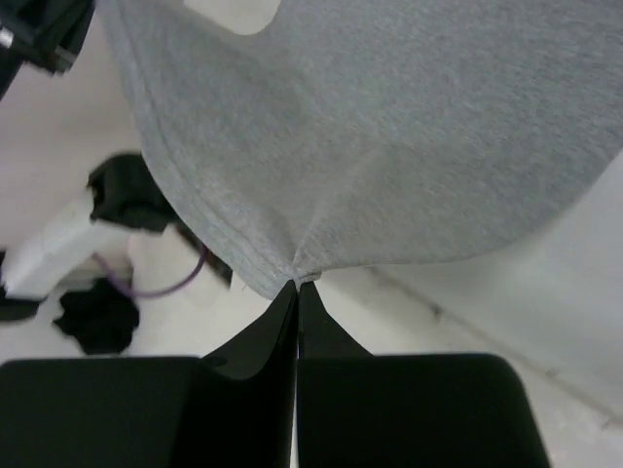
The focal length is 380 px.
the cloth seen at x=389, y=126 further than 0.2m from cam yes
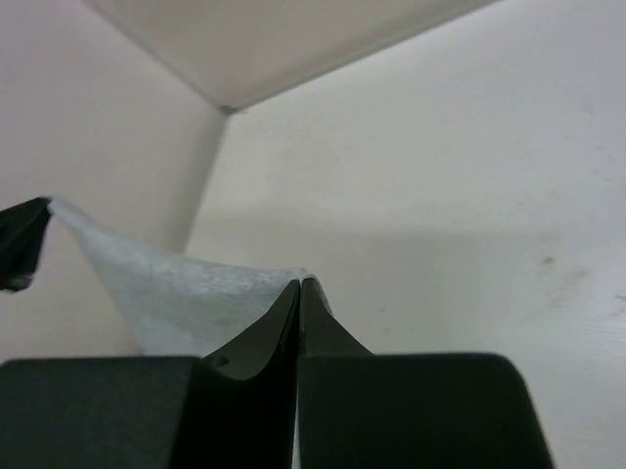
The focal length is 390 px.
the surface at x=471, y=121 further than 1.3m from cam no
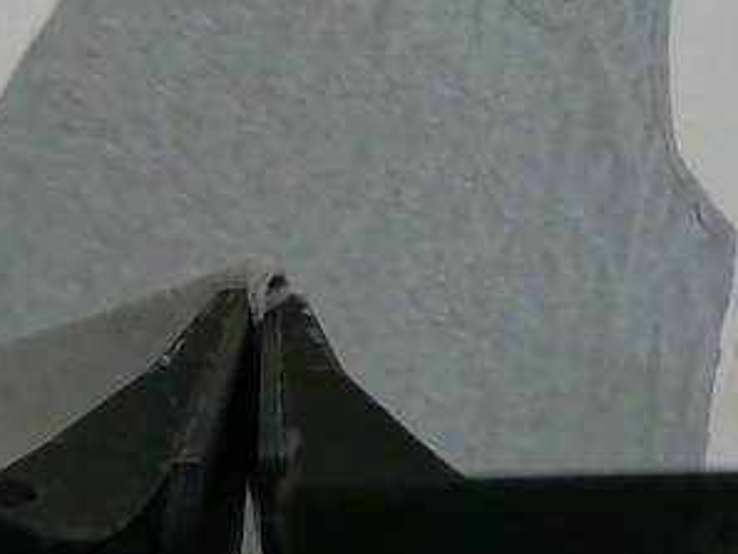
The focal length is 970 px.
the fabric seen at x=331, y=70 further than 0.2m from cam yes
